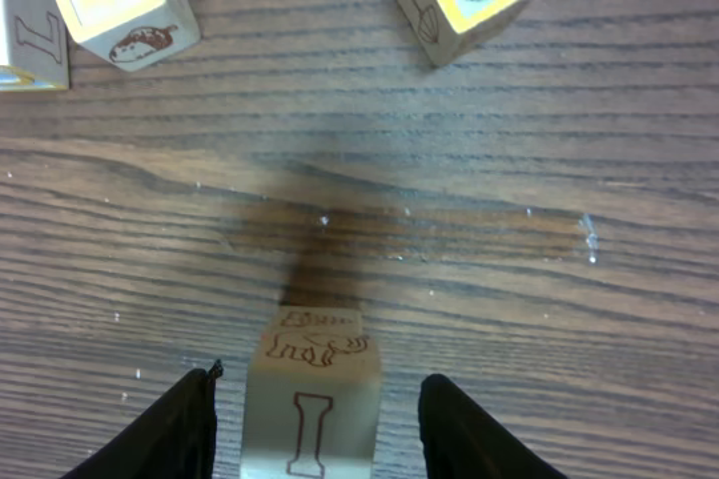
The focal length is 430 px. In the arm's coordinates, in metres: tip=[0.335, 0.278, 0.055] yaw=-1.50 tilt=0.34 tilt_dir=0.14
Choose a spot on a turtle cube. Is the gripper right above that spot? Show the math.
Turtle cube: at (313, 374)
Where the gripper would land: (328, 396)
Offset right in the picture ≈ -0.004 m
Offset up in the picture ≈ 0.006 m
Picture right, in the arm's axes = (cos(yaw), sin(yaw)) = (cos(-1.50), sin(-1.50)) = (0.071, -0.997)
Picture up, in the arm's axes = (-sin(yaw), cos(yaw)) = (0.997, 0.071)
Move = offset right * picture right + offset up * picture up = -0.004 * (0.071, -0.997) + 0.006 * (0.997, 0.071) = (0.006, 0.004) m
Target = tip + move = (0.335, 0.278) + (0.006, 0.004) = (0.341, 0.282) m
Distance to move = sqrt(0.006^2 + 0.004^2) = 0.007 m
Lined up (within 0.02 m)? 0.007 < 0.02, so yes
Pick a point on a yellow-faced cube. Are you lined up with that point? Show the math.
Yellow-faced cube: at (456, 24)
Where the gripper would land: (328, 396)
Offset right in the picture ≈ 0.033 m
Offset up in the picture ≈ 0.091 m
Picture right, in the arm's axes = (cos(yaw), sin(yaw)) = (cos(-1.50), sin(-1.50)) = (0.071, -0.997)
Picture up, in the arm's axes = (-sin(yaw), cos(yaw)) = (0.997, 0.071)
Move = offset right * picture right + offset up * picture up = 0.033 * (0.071, -0.997) + 0.091 * (0.997, 0.071) = (0.093, -0.026) m
Target = tip + move = (0.335, 0.278) + (0.093, -0.026) = (0.428, 0.252) m
Distance to move = sqrt(0.093^2 + (-0.026)^2) = 0.097 m
Lined up (within 0.02 m)? 0.097 >= 0.02, so no
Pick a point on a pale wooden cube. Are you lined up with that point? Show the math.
Pale wooden cube: at (133, 32)
Where the gripper would land: (328, 396)
Offset right in the picture ≈ -0.061 m
Offset up in the picture ≈ 0.093 m
Picture right, in the arm's axes = (cos(yaw), sin(yaw)) = (cos(-1.50), sin(-1.50)) = (0.071, -0.997)
Picture up, in the arm's axes = (-sin(yaw), cos(yaw)) = (0.997, 0.071)
Move = offset right * picture right + offset up * picture up = -0.061 * (0.071, -0.997) + 0.093 * (0.997, 0.071) = (0.088, 0.067) m
Target = tip + move = (0.335, 0.278) + (0.088, 0.067) = (0.423, 0.345) m
Distance to move = sqrt(0.088^2 + 0.067^2) = 0.111 m
Lined up (within 0.02 m)? 0.111 >= 0.02, so no
